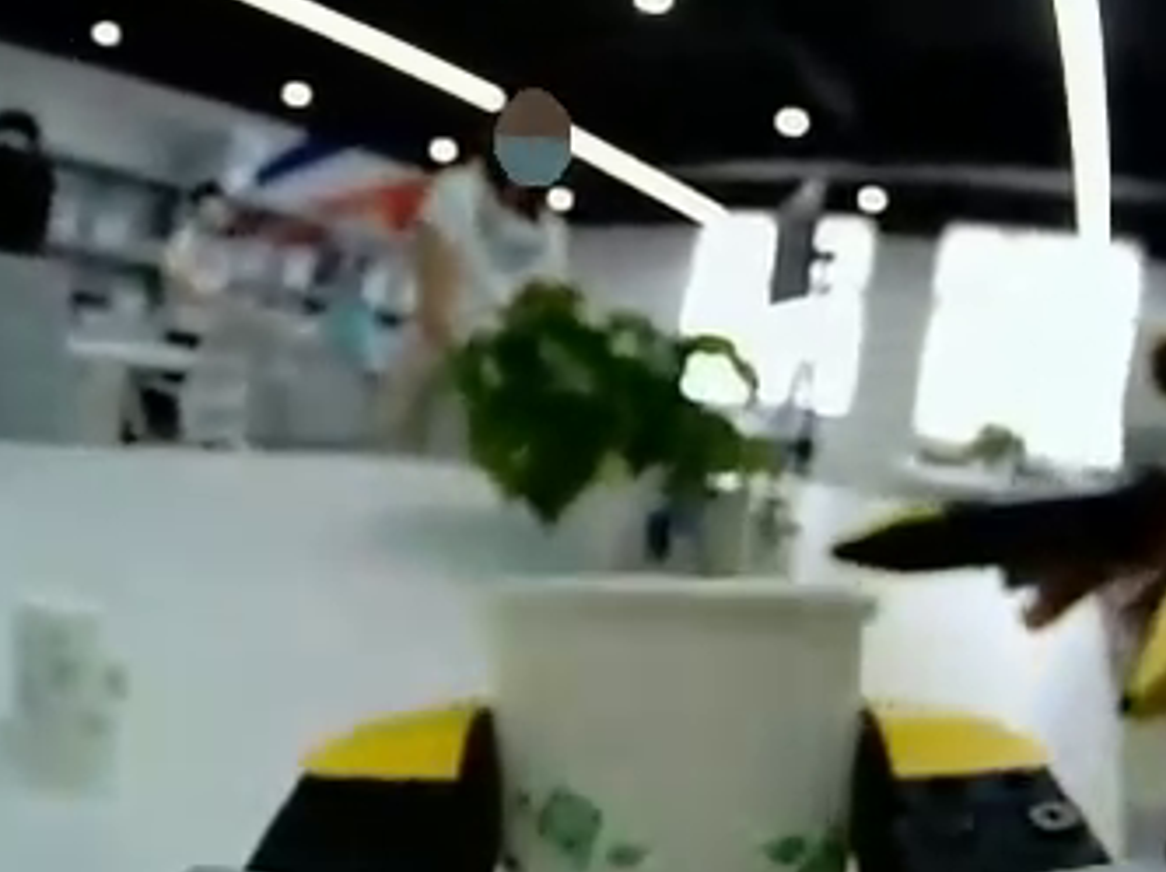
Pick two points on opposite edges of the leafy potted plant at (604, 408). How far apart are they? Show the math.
Actual size ~ 27.0 cm
Opposite edges: (498, 487), (701, 338)
Apparent size = sqrt((701 - 498)**2 + (487 - 338)**2) = 252 px
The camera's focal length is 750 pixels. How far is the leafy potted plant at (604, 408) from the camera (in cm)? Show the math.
Distance = focal length * actual size / apparent size = 750 * 27.0 / 252 = 80.4 cm
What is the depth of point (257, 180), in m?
4.863
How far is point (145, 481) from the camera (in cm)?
74.3
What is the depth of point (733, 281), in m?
6.282
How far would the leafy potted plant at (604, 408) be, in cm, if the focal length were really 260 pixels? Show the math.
Distance = focal length * actual size / apparent size = 260 * 27.0 / 252 = 27.9 cm
